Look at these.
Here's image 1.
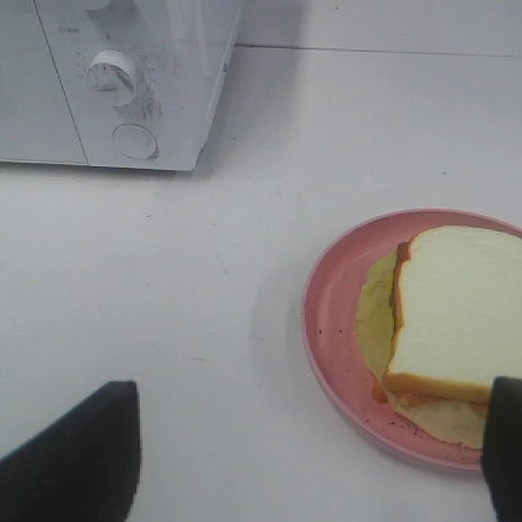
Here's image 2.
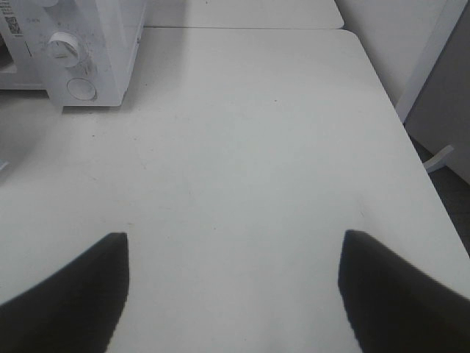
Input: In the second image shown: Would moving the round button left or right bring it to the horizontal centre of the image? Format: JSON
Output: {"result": "right"}
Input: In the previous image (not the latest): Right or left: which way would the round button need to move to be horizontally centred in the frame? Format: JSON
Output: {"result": "right"}
